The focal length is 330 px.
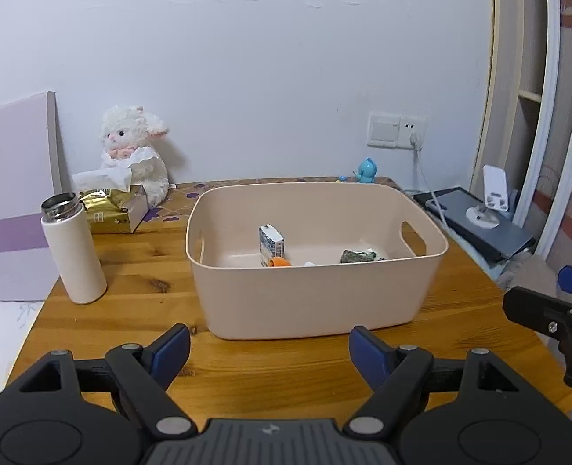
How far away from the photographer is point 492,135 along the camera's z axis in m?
0.832

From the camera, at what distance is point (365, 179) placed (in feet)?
2.551

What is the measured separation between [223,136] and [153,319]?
493 mm

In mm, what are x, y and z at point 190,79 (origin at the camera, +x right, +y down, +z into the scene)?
(-211, -346, 659)

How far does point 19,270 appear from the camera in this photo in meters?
0.658

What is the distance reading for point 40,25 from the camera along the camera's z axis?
488 mm

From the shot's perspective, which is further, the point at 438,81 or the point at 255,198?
the point at 438,81

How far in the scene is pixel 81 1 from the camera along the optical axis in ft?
1.620

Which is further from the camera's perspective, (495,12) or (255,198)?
(495,12)

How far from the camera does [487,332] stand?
0.371m

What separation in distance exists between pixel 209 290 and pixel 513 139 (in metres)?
1.009

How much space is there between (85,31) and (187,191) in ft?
1.558

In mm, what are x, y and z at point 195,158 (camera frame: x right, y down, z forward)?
(-216, -181, 759)

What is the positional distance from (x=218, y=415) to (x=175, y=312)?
164 millimetres

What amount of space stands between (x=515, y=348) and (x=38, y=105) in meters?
1.014

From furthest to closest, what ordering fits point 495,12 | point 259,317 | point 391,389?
point 495,12
point 259,317
point 391,389

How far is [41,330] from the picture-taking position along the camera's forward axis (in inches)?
13.46

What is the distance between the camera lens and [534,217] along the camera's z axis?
723mm

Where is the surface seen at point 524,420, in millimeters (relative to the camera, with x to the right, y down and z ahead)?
(53, 40, 48)

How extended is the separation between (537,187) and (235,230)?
0.816 m

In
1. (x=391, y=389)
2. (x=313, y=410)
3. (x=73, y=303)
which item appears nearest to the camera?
(x=391, y=389)

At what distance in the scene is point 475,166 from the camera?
0.899 m
